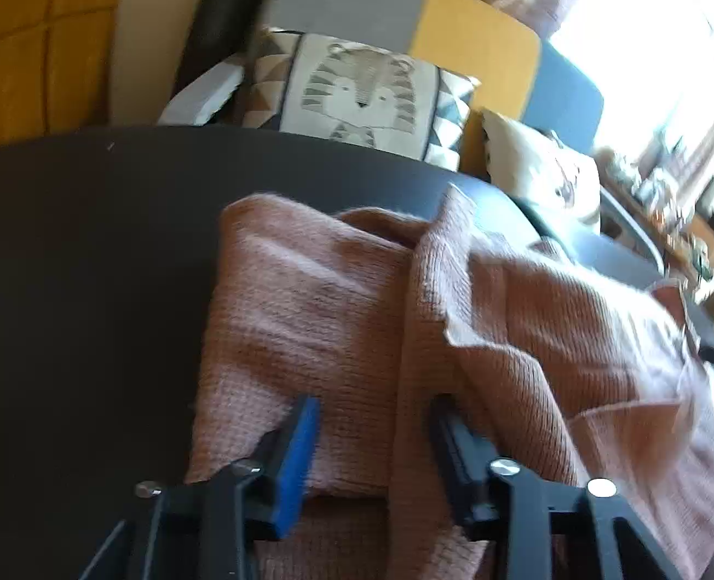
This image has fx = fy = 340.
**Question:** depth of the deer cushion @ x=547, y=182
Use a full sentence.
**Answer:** The estimated depth of the deer cushion @ x=547, y=182 from the camera is 29.6 in.

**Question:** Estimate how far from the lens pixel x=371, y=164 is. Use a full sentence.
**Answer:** The estimated depth of pixel x=371, y=164 from the camera is 11.9 in.

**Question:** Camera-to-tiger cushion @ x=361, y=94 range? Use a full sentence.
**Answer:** The estimated depth of the tiger cushion @ x=361, y=94 from the camera is 24.5 in.

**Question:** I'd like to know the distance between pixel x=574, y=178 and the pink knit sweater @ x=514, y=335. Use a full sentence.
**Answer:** The distance from pixel x=574, y=178 to the pink knit sweater @ x=514, y=335 is 35.9 in.

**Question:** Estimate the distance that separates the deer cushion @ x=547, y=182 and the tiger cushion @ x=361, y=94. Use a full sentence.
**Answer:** The tiger cushion @ x=361, y=94 lies at a distance from the deer cushion @ x=547, y=182 of about 20.5 in.

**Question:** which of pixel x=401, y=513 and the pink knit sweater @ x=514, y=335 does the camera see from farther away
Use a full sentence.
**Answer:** Between pixel x=401, y=513 and the pink knit sweater @ x=514, y=335, the more distant from the lens is the pink knit sweater @ x=514, y=335.

